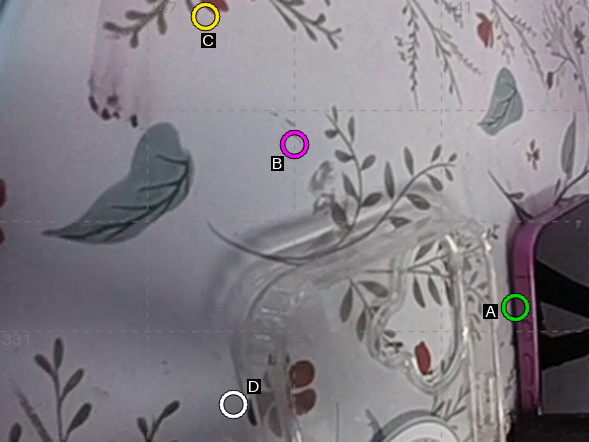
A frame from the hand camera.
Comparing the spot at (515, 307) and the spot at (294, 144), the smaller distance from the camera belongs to the spot at (294, 144).
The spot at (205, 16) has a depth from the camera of 0.10 meters.
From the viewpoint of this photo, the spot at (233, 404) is 0.10 meters away.
